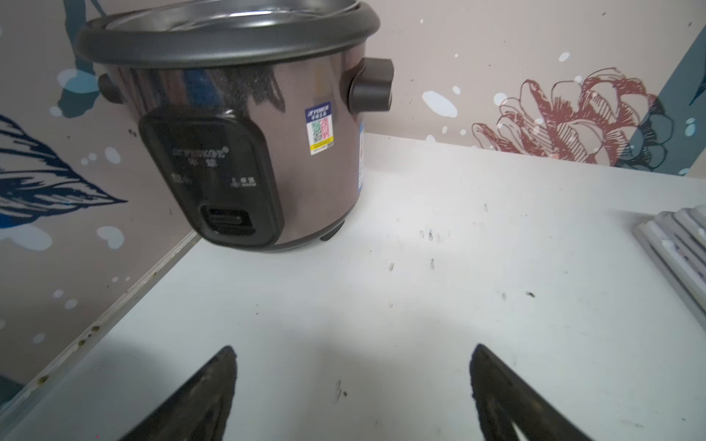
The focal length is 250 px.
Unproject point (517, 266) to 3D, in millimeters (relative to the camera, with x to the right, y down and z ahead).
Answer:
(154, 44, 229)

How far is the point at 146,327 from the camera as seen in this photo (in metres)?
0.19

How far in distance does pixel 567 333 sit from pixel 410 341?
0.12 m

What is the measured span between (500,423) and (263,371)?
143 mm

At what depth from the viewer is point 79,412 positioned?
152 millimetres

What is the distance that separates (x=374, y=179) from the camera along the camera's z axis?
0.33m

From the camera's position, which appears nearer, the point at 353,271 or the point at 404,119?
the point at 353,271

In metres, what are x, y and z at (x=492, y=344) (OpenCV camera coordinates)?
(0.102, 0.087, 0.179)

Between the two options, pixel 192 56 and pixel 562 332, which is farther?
pixel 562 332

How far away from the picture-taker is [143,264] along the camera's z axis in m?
0.27

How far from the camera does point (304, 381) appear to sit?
0.531 feet

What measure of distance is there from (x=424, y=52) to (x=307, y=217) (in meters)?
0.32

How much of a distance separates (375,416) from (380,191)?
0.721ft

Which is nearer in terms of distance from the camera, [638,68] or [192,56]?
[192,56]

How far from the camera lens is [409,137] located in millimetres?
446

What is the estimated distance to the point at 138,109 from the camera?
133 millimetres

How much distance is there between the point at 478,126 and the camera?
15.82 inches

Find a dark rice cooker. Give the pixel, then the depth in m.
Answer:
(236, 134), 0.134 m
